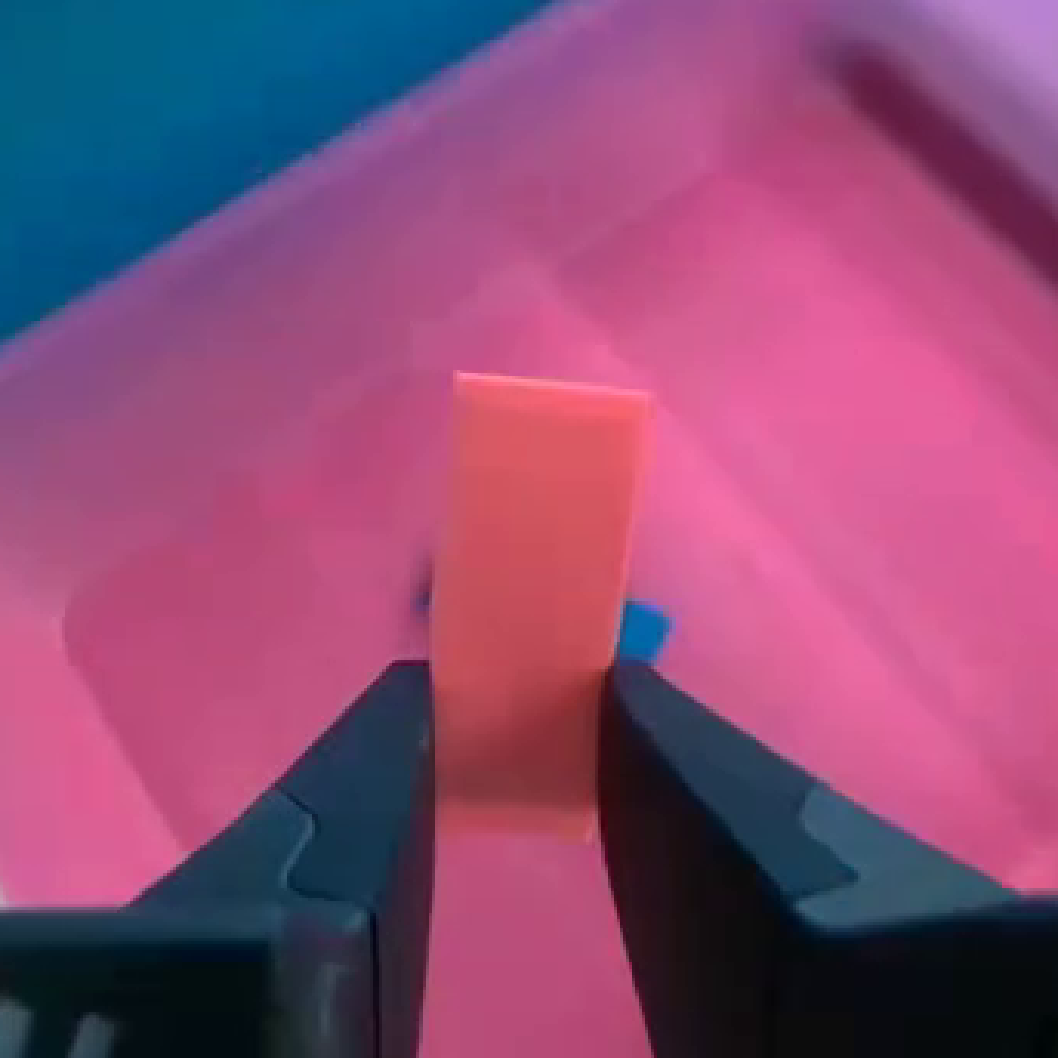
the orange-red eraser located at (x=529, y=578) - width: 2 centimeters
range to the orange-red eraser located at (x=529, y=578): 10 centimeters
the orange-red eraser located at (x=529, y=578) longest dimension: 4 centimeters
